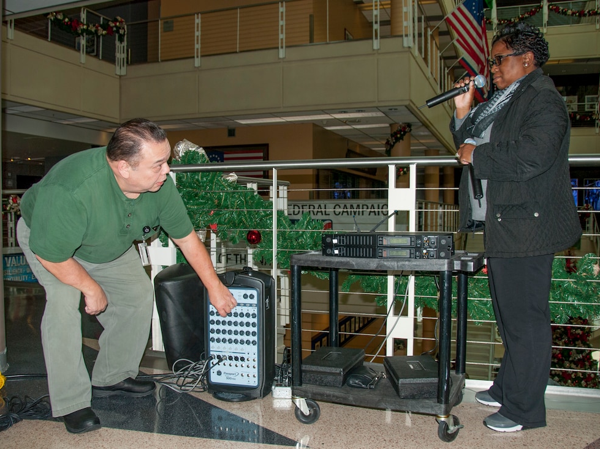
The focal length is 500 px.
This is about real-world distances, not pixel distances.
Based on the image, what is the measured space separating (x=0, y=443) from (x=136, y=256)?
897 millimetres

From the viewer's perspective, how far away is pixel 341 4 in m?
11.1

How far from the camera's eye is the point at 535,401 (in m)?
1.82

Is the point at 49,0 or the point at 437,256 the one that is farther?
the point at 49,0

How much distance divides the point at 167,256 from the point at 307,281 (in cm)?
447

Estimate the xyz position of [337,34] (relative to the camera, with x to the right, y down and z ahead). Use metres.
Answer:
(0.80, -4.01, 10.64)

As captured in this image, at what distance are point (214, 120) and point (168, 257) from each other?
7.87 meters

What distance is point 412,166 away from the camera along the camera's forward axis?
93.0 inches

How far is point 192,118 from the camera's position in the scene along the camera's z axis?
32.7 feet

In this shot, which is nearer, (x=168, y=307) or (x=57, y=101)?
(x=168, y=307)

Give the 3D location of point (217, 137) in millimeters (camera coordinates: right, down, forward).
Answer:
(-1912, -2018, 11638)

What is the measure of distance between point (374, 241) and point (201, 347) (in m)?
1.19

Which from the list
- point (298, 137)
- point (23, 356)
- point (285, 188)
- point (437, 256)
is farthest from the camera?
point (298, 137)

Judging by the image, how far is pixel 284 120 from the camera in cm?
1042

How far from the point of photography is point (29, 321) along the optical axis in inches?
149

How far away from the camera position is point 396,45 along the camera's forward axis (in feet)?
27.5

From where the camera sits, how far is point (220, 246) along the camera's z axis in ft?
13.4

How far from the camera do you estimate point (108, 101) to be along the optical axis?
9.96 m

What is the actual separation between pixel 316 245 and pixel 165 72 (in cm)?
821

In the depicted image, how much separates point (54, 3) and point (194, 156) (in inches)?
93.5

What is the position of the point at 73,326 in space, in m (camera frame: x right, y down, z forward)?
(-0.88, 0.40, 1.96)

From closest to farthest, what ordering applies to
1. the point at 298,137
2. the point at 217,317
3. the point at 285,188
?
the point at 217,317
the point at 285,188
the point at 298,137

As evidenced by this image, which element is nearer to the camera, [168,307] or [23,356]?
[168,307]
